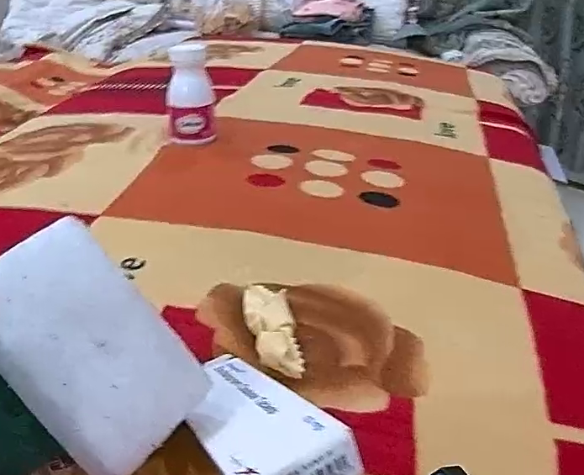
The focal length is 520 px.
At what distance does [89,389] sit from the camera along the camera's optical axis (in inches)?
6.02

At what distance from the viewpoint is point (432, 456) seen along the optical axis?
22.9 cm

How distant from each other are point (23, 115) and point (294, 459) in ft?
2.82

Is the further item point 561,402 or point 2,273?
point 561,402

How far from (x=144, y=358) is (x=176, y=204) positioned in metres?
0.27

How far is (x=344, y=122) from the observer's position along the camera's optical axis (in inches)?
24.21

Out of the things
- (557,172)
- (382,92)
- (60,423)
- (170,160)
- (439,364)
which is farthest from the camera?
(557,172)

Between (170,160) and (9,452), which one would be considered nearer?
(9,452)

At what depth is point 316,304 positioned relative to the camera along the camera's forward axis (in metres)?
0.32

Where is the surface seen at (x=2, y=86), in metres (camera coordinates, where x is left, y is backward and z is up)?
(0.536, -0.858, 0.314)

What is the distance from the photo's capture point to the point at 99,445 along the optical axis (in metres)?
0.15

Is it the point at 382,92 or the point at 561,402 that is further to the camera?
the point at 382,92

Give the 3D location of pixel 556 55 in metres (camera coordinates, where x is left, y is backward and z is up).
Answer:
(-1.029, -1.726, 0.726)

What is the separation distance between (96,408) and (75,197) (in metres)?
0.32

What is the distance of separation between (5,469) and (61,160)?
1.352 feet

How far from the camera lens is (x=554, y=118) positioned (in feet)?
6.08

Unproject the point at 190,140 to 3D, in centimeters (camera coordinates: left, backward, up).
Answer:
(10.4, -53.3, 10.3)

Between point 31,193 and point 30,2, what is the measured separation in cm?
148.3

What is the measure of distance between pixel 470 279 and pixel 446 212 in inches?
3.85

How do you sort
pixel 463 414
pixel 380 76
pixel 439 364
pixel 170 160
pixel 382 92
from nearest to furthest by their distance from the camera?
pixel 463 414
pixel 439 364
pixel 170 160
pixel 382 92
pixel 380 76

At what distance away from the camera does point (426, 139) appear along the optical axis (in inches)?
23.24

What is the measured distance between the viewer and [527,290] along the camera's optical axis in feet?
1.15

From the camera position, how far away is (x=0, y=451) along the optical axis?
0.481 ft
